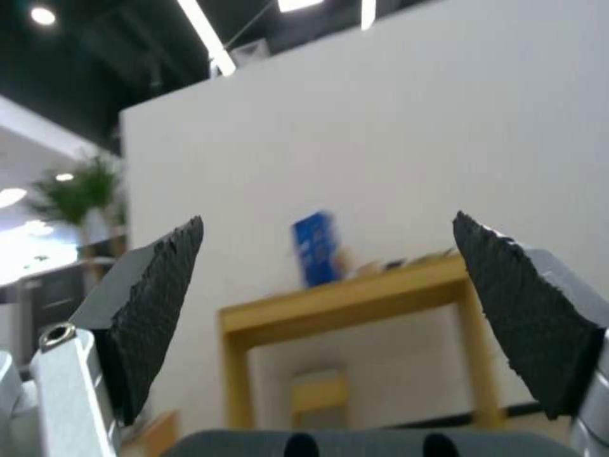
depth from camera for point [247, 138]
7.4ft.
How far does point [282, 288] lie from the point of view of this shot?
7.0ft.
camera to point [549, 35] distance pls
6.6ft.
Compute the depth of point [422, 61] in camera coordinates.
7.0ft.
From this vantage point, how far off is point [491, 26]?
6.8ft.
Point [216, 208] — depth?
7.4ft.
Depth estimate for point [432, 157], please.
6.8ft.
